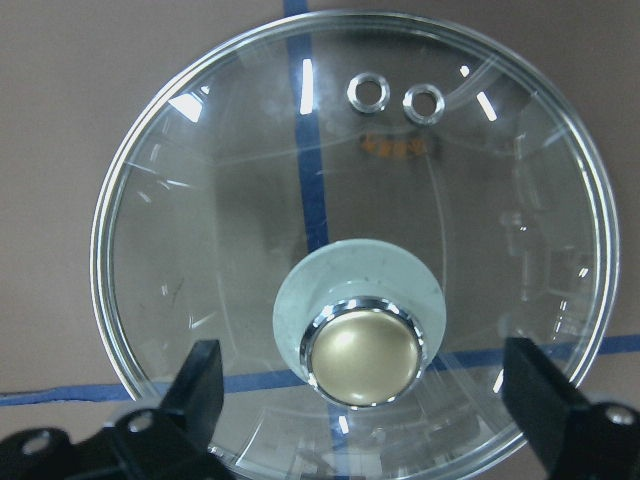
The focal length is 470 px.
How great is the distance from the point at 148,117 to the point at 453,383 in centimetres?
19.6

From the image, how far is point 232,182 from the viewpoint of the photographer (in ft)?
0.693

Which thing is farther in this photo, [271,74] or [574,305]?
[574,305]

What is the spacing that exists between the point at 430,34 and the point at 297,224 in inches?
3.91

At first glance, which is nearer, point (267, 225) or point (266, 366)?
point (267, 225)

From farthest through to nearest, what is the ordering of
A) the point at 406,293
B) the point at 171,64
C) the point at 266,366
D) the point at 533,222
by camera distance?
1. the point at 266,366
2. the point at 533,222
3. the point at 171,64
4. the point at 406,293

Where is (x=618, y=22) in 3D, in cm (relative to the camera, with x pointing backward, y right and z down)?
(-19.3, 12.1, -9.0)

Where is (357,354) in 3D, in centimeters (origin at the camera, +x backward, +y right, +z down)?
(-15.9, 1.0, 4.0)

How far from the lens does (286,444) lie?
254mm

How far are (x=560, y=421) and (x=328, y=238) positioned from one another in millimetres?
130

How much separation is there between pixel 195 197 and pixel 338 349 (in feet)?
0.330

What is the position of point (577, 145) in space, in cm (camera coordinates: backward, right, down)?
(-20.7, 11.0, -4.1)

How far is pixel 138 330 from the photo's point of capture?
232 millimetres

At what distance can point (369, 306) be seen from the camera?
15.8 centimetres

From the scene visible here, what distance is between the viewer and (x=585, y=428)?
0.098 meters

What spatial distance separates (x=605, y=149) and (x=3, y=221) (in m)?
0.277

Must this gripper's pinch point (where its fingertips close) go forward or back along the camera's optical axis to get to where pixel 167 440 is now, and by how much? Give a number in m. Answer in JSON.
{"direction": "back", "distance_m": 0.066}

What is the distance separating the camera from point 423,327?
0.579ft

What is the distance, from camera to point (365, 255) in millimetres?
179

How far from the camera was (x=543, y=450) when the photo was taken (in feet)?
0.383

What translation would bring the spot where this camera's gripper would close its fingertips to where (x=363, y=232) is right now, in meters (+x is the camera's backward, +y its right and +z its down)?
(-0.060, 0.005, -0.041)

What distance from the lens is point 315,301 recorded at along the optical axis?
17.1 centimetres

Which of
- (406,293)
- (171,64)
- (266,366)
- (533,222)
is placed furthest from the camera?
(266,366)

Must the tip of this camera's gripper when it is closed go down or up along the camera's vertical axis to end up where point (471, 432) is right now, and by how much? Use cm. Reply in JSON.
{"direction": "down", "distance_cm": 6.7}

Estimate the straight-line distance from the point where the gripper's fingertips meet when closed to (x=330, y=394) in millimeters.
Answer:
20

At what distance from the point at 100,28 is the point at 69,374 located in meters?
0.168

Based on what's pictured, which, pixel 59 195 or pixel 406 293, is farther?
pixel 59 195
